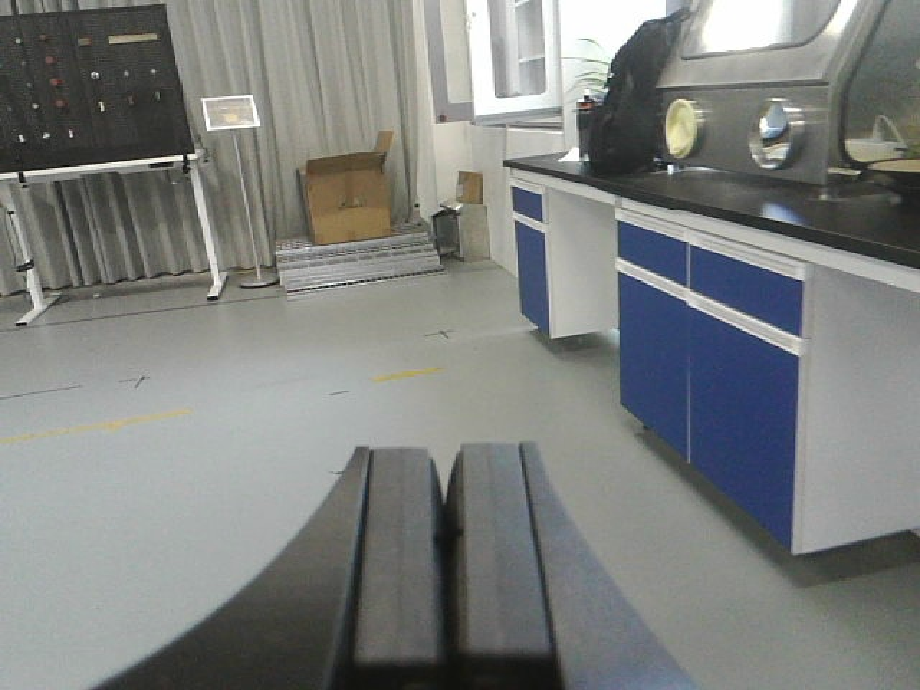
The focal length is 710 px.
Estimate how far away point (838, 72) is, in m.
1.346
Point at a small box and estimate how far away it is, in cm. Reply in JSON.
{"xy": [347, 190], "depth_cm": 433.3}
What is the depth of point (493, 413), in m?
2.356
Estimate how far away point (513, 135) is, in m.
3.730
